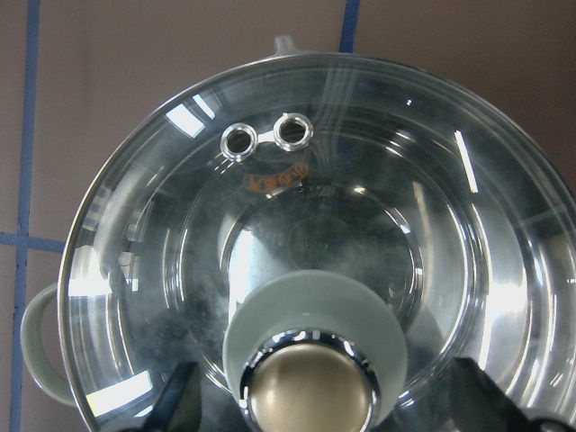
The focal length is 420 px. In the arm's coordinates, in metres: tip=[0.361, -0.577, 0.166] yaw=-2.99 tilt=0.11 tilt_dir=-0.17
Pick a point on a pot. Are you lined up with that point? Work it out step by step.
Pot: pixel (297, 200)
Spot straight below the gripper: (321, 369)
Gap right in the image ≈ -0.018 m
Gap up in the image ≈ 0.062 m
Image right, in the arm's axes = (cos(yaw), sin(yaw)) = (cos(-2.99), sin(-2.99)) = (-0.989, -0.151)
Image up, in the arm's axes = (-sin(yaw), cos(yaw)) = (0.151, -0.989)
Move = gap right × image right + gap up × image up = -0.018 × (-0.989, -0.151) + 0.062 × (0.151, -0.989) = (0.027, -0.059) m
New position = tip + move = (0.361, -0.577) + (0.027, -0.059) = (0.388, -0.636) m
Length of the move = √(0.027² + (-0.059)²) = 0.065 m
Lined up (within 0.02 m)? 0.065 ≥ 0.02, so no
